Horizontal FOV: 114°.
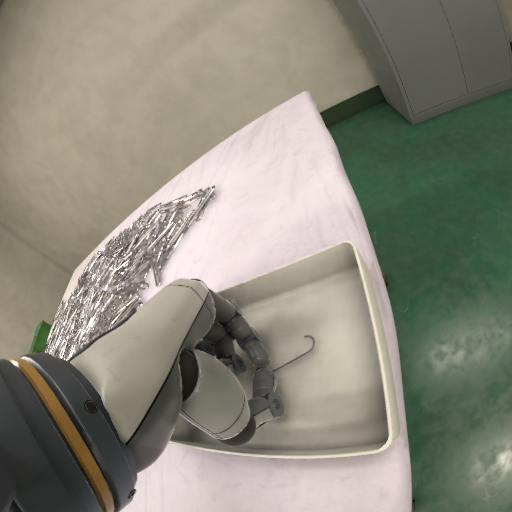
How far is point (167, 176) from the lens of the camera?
211.0 centimetres

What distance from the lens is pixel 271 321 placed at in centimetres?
19.2

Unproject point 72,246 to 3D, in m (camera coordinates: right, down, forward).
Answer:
(-2.569, -0.133, 2.953)

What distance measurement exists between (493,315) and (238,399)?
0.889 meters

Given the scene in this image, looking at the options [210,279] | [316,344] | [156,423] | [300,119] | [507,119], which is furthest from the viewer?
[507,119]

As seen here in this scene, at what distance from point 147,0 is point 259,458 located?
205.2 cm

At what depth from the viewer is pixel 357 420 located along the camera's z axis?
115mm

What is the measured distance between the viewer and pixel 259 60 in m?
1.334

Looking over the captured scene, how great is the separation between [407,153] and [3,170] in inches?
153.24

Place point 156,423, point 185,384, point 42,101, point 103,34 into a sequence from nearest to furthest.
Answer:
point 156,423
point 185,384
point 103,34
point 42,101

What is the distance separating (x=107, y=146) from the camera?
6.001ft

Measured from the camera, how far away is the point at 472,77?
32.63 inches

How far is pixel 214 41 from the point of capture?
4.018 ft

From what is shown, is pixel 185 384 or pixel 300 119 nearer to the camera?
pixel 185 384

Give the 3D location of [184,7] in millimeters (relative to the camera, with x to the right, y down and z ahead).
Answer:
(-445, -1548, 1015)

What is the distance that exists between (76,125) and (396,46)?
7.812 feet

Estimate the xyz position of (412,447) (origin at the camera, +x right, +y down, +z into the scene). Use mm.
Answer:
(461, 564, 505)

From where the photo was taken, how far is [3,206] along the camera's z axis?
2301mm

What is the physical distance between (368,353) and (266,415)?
0.069m

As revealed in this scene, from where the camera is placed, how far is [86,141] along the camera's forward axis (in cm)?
176.5

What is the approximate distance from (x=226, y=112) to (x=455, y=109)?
154.3 cm

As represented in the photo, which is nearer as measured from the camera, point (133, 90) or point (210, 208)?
point (210, 208)

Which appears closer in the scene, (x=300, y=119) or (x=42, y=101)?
(x=300, y=119)
